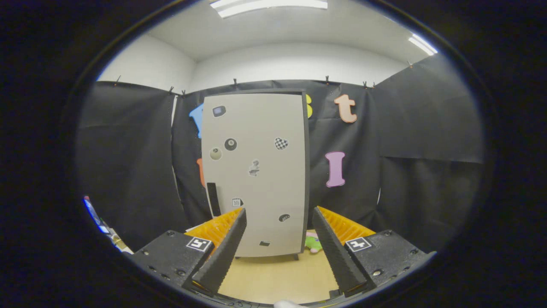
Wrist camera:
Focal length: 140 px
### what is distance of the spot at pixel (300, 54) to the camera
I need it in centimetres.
108.4 cm

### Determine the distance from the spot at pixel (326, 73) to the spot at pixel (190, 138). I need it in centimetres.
142.2 cm

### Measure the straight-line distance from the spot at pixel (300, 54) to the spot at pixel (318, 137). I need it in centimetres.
113.1 cm

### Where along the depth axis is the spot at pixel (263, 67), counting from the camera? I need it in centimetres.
113.0 cm

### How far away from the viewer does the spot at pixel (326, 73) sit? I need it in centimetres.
104.7 cm

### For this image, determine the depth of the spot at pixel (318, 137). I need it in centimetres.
94.8 cm

